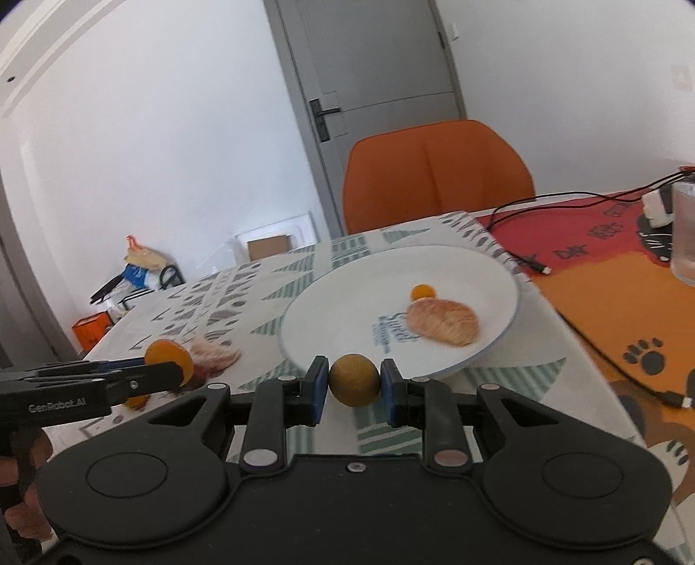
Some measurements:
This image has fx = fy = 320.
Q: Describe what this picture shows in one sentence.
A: A black gripper holds a small round object in front of a table with a patterned cloth and a plate with food-like items on it, with a chair and a closed door behind.
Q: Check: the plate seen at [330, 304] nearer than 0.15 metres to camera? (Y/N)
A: N
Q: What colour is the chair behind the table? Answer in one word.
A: Orange
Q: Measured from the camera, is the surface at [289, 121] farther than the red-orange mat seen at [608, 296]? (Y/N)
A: Y
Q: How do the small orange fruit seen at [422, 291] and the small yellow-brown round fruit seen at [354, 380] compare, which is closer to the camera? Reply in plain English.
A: Going with the small yellow-brown round fruit.
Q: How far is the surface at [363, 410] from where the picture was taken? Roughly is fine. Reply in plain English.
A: 0.22 metres.
